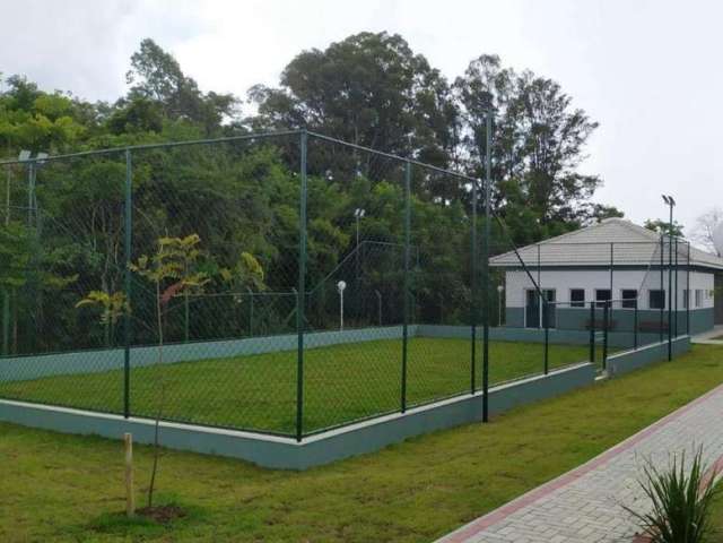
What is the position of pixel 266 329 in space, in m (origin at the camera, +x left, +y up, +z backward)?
(2.05, -1.25, -15.61)

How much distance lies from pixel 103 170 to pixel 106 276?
2.01 m

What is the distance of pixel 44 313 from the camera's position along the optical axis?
38.3ft

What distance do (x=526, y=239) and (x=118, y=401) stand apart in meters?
29.5

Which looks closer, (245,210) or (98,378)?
(98,378)

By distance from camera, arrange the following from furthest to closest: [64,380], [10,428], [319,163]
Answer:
1. [319,163]
2. [64,380]
3. [10,428]

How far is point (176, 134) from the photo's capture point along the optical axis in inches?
794

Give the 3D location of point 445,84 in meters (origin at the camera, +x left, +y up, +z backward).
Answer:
(-4.95, 11.00, -42.81)

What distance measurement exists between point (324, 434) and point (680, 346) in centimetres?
1431

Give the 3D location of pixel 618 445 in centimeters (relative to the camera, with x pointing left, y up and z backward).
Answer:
(-258, -174, -730)

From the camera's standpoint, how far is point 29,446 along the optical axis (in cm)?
705

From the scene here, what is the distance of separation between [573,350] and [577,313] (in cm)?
584

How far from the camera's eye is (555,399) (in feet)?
35.4

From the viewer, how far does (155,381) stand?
439 inches

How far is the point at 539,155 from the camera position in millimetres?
44688

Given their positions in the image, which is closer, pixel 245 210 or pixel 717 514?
pixel 717 514

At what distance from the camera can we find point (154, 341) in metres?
14.2

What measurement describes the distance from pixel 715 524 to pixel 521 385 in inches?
217

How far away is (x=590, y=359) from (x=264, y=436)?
8593 millimetres

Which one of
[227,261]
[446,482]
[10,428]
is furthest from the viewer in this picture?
[227,261]

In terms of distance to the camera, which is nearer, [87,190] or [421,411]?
[421,411]

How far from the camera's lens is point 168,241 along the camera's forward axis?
17.3ft

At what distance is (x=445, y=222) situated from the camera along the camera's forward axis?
54.2 feet
